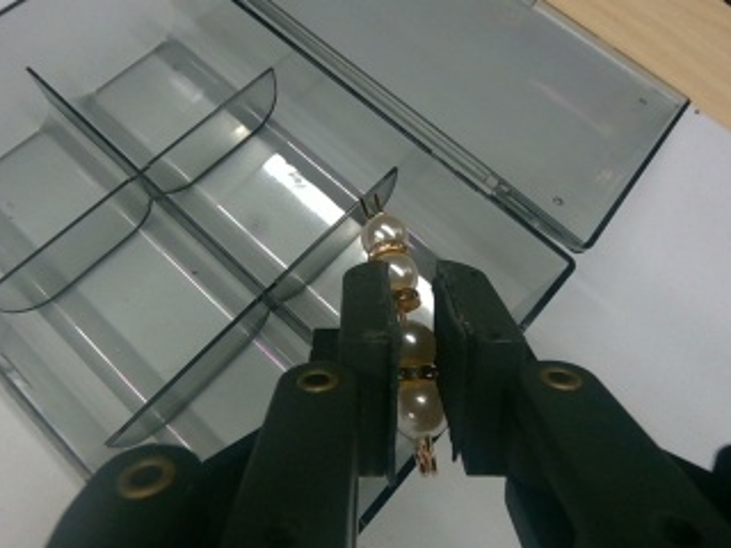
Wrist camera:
1. Give me the direct distance from the surface at (x=51, y=67) to the surface at (x=469, y=380). Answer in a sentence.
My estimate is 21.0 centimeters.
2. Give me the direct distance from the surface at (x=1, y=151) to the surface at (x=693, y=414). Answer in a sentence.
My estimate is 26.4 centimeters.
3. Give me the direct distance from the surface at (x=613, y=329) to the surface at (x=419, y=430). Answer in a sentence.
My estimate is 11.0 centimeters.
4. I need the depth offset of the surface at (x=51, y=67) relative to the surface at (x=124, y=186), please. Tell me briefly.
Looks like 2.8 centimeters.
